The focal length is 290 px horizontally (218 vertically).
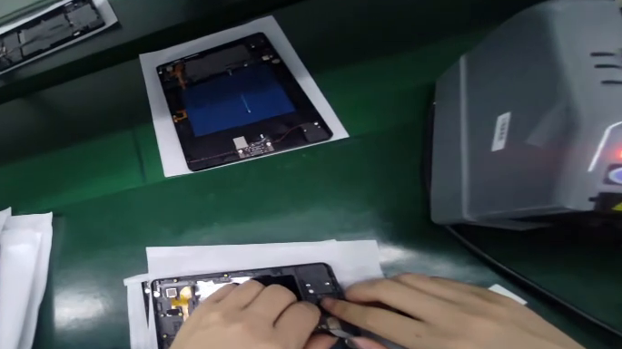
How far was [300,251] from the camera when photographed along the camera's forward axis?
0.28 meters

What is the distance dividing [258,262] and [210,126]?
21.2 centimetres

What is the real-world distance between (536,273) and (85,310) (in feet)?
1.23

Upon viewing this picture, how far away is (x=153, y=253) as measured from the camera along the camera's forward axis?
24.5 centimetres

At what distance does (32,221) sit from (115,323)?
0.18m

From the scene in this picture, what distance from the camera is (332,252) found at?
28.3cm

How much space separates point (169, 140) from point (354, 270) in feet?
0.84

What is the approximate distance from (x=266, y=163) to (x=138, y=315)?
23.9 cm

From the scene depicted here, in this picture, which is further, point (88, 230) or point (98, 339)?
point (88, 230)

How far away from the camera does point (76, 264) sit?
0.801 ft

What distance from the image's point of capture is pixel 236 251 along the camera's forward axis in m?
0.27

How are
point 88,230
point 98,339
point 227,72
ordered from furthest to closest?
1. point 227,72
2. point 88,230
3. point 98,339

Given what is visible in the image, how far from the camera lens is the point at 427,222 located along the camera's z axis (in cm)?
31.4

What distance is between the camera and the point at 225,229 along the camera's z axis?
0.924ft

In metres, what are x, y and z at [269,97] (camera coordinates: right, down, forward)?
(-0.047, -0.122, 0.377)

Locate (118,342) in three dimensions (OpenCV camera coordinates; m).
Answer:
(-0.160, 0.207, 0.215)

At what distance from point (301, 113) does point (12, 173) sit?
418mm

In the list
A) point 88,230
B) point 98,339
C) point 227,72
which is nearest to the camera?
point 98,339

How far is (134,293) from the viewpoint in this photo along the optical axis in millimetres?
235

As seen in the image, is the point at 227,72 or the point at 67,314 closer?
the point at 67,314

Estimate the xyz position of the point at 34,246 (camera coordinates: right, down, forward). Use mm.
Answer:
(-286, 106, 230)

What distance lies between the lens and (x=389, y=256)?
29.1 cm
